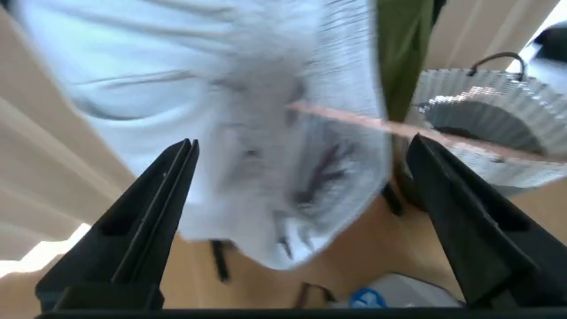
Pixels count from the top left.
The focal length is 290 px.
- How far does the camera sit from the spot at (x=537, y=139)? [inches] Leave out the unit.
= 37.6
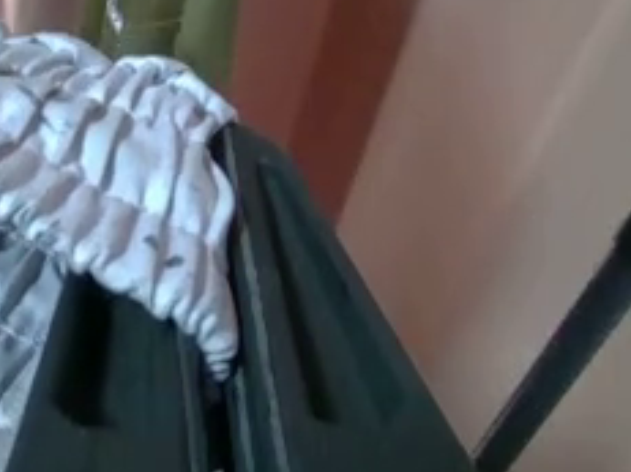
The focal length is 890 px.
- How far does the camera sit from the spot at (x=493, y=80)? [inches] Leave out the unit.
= 26.3
